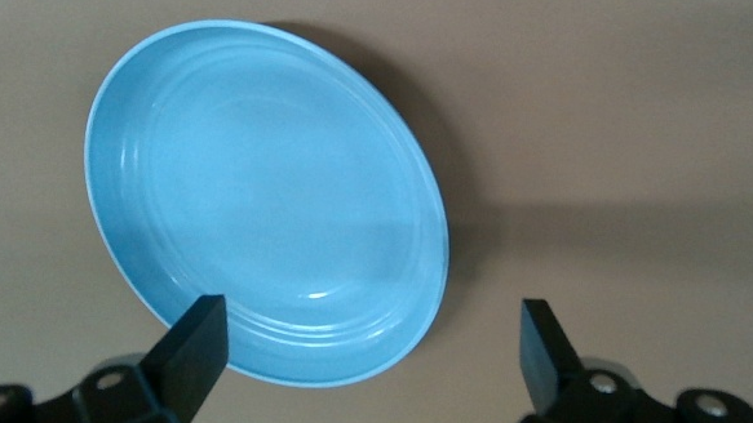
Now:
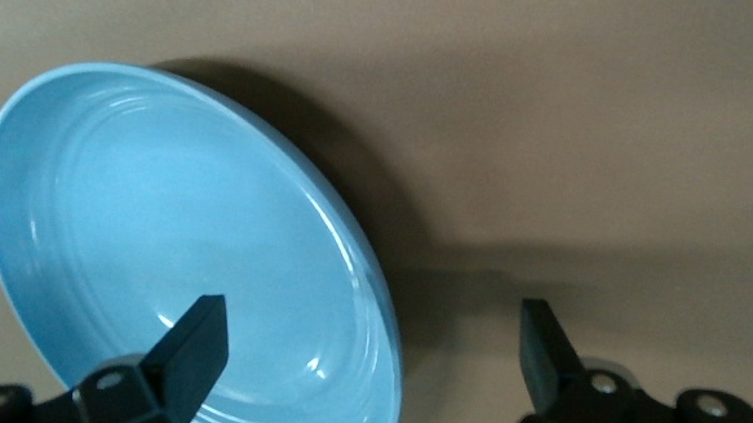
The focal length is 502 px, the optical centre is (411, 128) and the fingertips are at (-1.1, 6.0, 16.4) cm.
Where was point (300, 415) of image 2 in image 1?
[348, 315]
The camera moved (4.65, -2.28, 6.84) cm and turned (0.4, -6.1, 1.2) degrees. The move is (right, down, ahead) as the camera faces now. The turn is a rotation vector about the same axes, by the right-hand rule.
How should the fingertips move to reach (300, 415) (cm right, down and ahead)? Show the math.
In image 1: (348, 315)
Lens distortion: small
With the camera's turn undone = (348, 315) rotated by (-0.4, 6.1, -1.2) degrees = (406, 318)
Disparity in x = 406 - 300 = 106 px
Pixels from centre = 406 - 411 = -5 px
Depth = (focal length · move right - pixels from centre · move ahead) / disparity = (502 · 4.65 - (-5) · 6.84) / 106 = (2334.3 - (-34.2)) / 106 = 2368.5 / 106 = 22.3 cm
Right of the camera ≈ -5.0 cm
Down from the camera ≈ 13.0 cm
Offset = (right, down, depth) - fingertips = (-5.0, 13.0, 22.3) - (-1.1, 6.0, 16.4) = (-3.9, 7.0, 5.9) cm
Between the fingers? no
